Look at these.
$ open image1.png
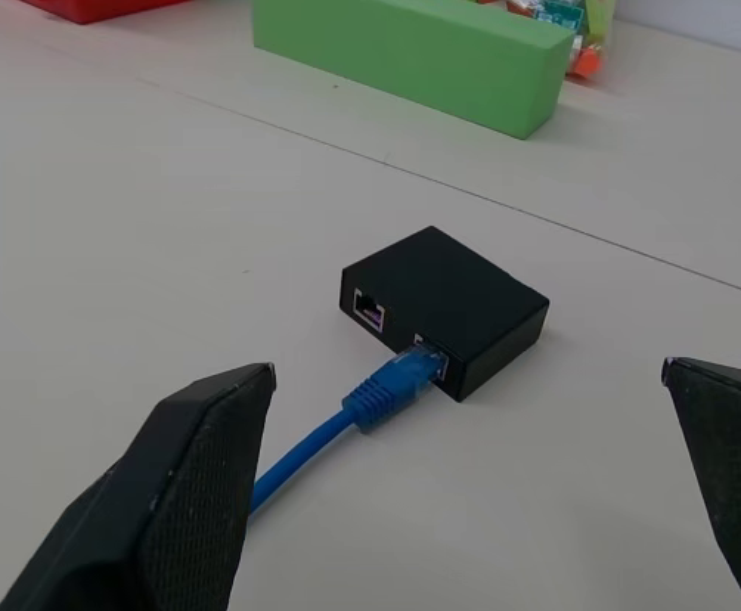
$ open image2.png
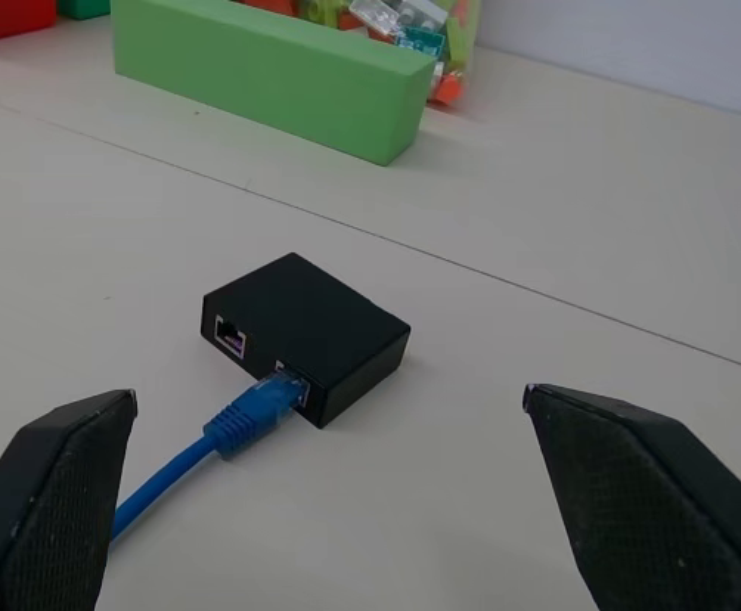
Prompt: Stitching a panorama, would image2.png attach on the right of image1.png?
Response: yes

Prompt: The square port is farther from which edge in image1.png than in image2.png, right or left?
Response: left

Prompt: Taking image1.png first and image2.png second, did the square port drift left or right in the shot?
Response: left

